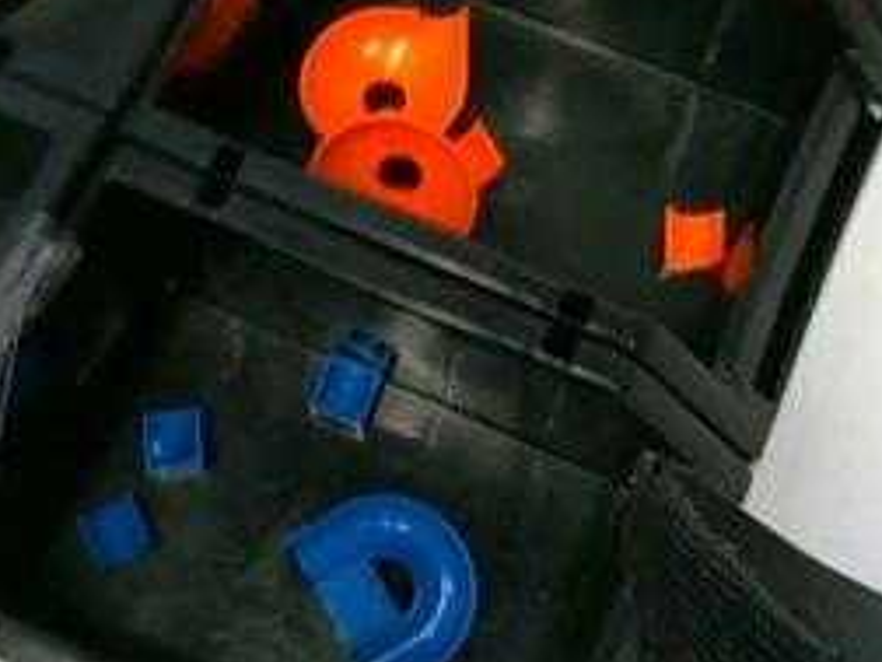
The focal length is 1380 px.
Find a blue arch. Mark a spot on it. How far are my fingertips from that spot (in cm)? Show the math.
Where the fingertips would meet: pixel (298, 473), depth ≈ 14.9 cm
Blue arch: pixel (386, 590), depth ≈ 35.7 cm
Ahead = object depth − fingertip depth = 35.7 − 14.9 = 20.8 cm
Right of the fingertips ≈ 1.5 cm
Down from the fingertips ≈ 5.5 cm
Distance = √(ahead² + right² + down²) = √(20.8² + 1.5² + 5.5²) = 21.6 cm
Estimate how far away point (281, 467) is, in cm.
38.2
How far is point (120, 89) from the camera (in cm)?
32.9
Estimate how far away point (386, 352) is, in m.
0.378
